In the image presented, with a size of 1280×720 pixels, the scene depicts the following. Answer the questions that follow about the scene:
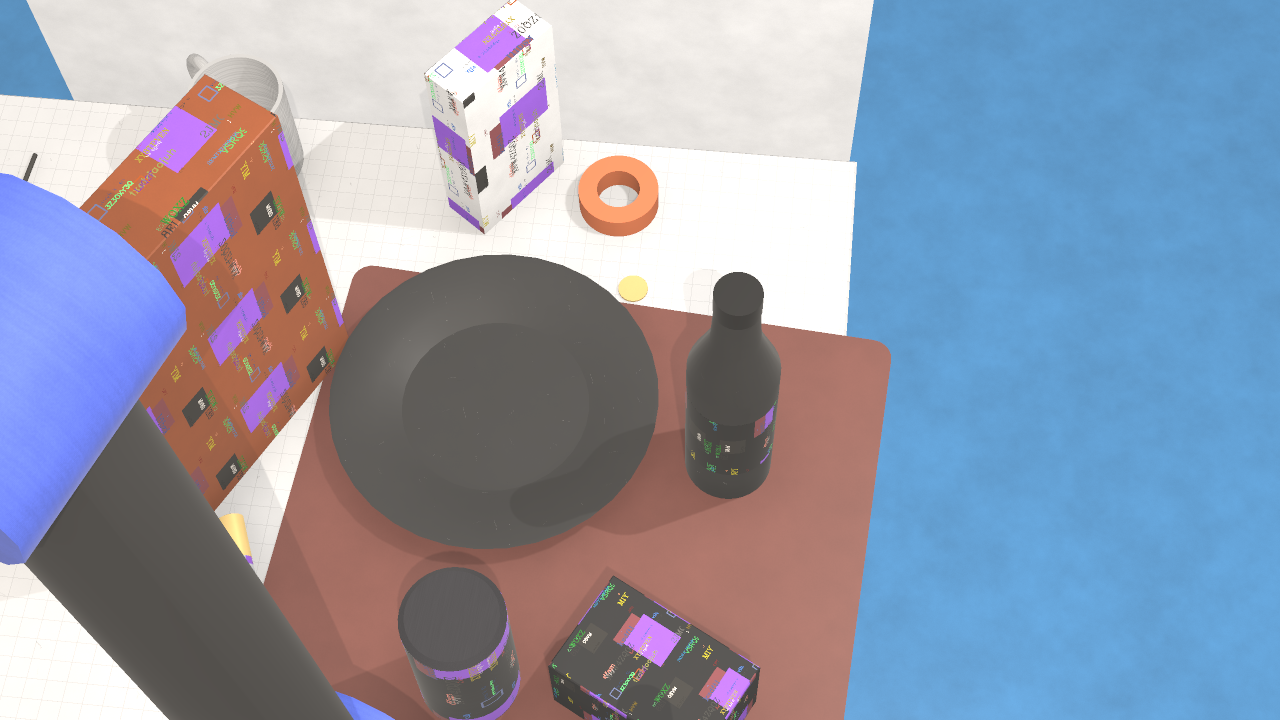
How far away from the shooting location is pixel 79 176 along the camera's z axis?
1.421 m

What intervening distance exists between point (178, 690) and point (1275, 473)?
159.1 cm

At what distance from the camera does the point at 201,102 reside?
110.0 cm

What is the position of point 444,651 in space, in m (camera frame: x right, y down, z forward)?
(-0.116, 0.173, 1.110)

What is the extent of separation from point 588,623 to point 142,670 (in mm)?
422

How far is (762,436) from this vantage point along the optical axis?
1216 mm

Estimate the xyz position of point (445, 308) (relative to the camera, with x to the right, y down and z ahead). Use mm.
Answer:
(-141, -37, 1349)

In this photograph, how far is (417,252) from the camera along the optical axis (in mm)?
1385

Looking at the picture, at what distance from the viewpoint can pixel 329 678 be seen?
1230 mm

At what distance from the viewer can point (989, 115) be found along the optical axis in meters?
2.346

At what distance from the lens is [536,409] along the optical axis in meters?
1.317

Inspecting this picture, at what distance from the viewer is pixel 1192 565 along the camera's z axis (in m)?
2.060

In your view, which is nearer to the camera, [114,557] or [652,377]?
[114,557]

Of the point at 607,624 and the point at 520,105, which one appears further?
the point at 520,105

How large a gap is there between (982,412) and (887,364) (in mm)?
848

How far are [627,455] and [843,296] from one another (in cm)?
20.7

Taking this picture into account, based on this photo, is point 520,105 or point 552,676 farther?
point 520,105

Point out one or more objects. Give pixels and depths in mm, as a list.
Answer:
- bottle [732,393]: 1155 mm
- box [648,665]: 1158 mm
